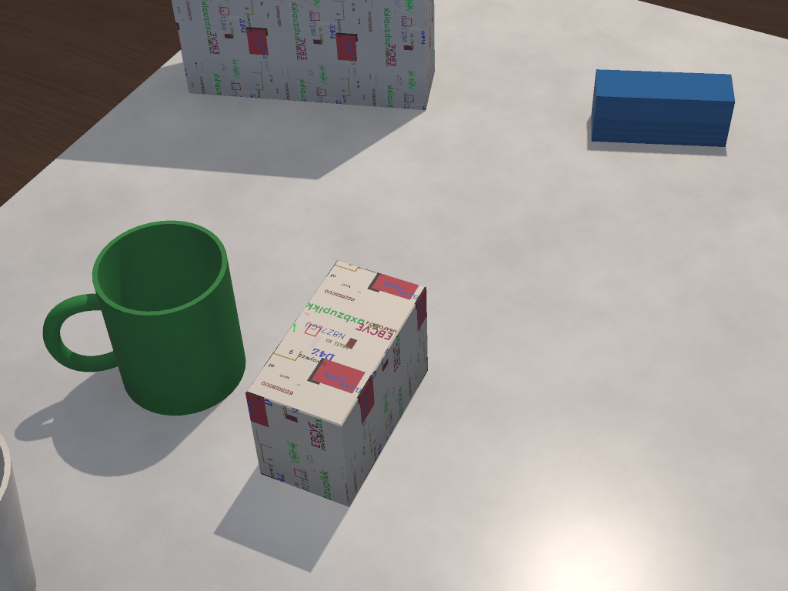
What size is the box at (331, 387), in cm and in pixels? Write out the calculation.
Physical span ≈ 13.4 cm
Edge pixels: (279, 480), (395, 278)
Apparent span = √((395 - 279)² + (480 - 278)²) = 233 px
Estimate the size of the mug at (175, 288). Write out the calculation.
Physical span ≈ 10.8 cm
Edge pixels: (124, 384), (207, 229)
Apparent span = √((207 - 124)² + (384 - 229)²) = 176 px
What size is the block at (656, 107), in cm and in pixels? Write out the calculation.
Physical span ≈ 10.0 cm
Edge pixels: (593, 105), (733, 110)
Apparent span = √((733 - 593)² + (110 - 105)²) = 140 px
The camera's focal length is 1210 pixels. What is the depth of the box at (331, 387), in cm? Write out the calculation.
Depth = focal length × physical span / apparent span = 1210 × 13.4 / 233 = 69.6 cm
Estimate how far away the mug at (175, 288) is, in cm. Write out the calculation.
Depth = focal length × physical span / apparent span = 1210 × 10.8 / 176 = 74.2 cm
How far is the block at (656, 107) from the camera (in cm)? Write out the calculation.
Depth = focal length × physical span / apparent span = 1210 × 10.0 / 140 = 86.4 cm
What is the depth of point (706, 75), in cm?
88.6
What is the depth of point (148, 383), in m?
0.715
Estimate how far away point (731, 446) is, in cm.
70.5
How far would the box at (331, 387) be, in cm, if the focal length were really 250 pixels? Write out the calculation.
Depth = focal length × physical span / apparent span = 250 × 13.4 / 233 = 14.4 cm
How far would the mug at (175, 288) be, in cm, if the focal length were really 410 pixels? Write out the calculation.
Depth = focal length × physical span / apparent span = 410 × 10.8 / 176 = 25.2 cm
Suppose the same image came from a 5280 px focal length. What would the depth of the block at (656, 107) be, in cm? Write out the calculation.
Depth = focal length × physical span / apparent span = 5280 × 10.0 / 140 = 377.1 cm
